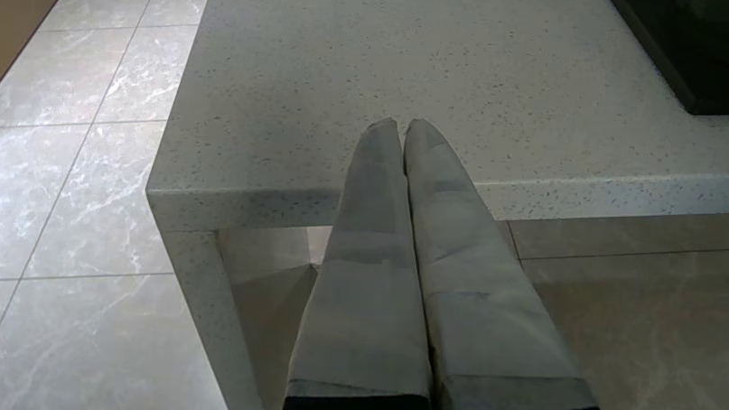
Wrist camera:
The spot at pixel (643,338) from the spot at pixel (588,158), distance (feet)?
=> The estimated distance from the spot at pixel (588,158) to the spot at pixel (643,338) is 3.4 feet.
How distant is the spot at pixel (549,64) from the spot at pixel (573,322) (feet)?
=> The distance of the spot at pixel (573,322) from the spot at pixel (549,64) is about 3.1 feet.
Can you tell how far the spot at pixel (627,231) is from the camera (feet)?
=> In camera coordinates, the spot at pixel (627,231) has a depth of 4.9 feet.
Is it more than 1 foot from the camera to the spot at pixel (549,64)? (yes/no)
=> Yes
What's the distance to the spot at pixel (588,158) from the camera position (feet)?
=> From the viewpoint of this photo, the spot at pixel (588,158) is 1.4 feet away.
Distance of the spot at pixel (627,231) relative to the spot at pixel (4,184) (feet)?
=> In the real scene, the spot at pixel (4,184) and the spot at pixel (627,231) are separated by 5.4 feet, point to point.
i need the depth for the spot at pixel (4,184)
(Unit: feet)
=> The spot at pixel (4,184) sits 5.2 feet from the camera.
